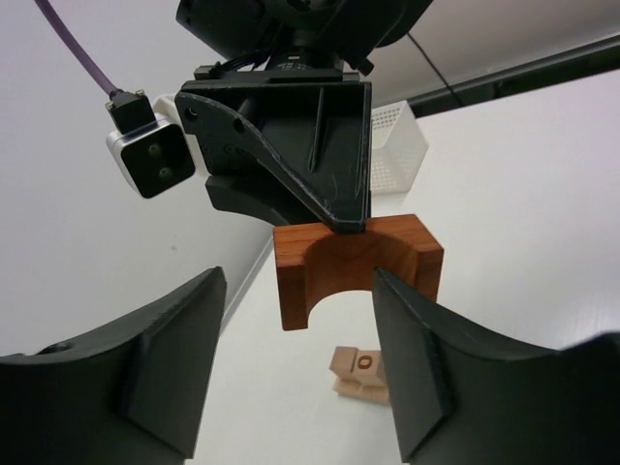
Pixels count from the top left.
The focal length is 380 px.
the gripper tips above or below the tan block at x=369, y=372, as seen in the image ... above
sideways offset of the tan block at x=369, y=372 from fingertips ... right: 7cm
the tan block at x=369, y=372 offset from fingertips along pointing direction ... 7cm
